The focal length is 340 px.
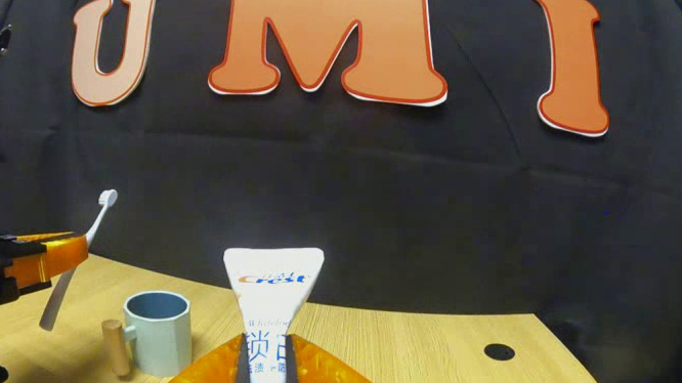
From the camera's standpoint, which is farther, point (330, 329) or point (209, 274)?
point (209, 274)

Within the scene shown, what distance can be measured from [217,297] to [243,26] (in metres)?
0.51

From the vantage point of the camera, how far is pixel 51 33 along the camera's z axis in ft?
1.52

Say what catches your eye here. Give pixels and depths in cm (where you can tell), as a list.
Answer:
- cup (159, 331): 25.2 cm
- toothbrush (95, 220)
- white toothpaste tube (271, 295)

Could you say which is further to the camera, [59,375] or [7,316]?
[7,316]

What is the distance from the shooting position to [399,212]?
47.7 centimetres

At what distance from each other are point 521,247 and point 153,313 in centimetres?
53.3

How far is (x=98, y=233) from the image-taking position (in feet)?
1.84

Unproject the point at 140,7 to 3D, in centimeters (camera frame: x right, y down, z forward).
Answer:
(-35.3, -41.1, 44.5)

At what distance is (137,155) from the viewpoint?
1.673ft

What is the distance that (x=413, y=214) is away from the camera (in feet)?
1.56

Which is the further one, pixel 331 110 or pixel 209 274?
pixel 209 274

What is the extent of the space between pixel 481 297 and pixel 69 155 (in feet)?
2.93

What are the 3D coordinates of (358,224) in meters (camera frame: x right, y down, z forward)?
(0.028, 0.056, 0.490)

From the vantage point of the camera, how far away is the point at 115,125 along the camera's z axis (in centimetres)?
50.3

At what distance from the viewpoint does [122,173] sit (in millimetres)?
523

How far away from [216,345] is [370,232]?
0.28m

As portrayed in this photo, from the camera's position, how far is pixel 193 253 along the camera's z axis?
538 mm
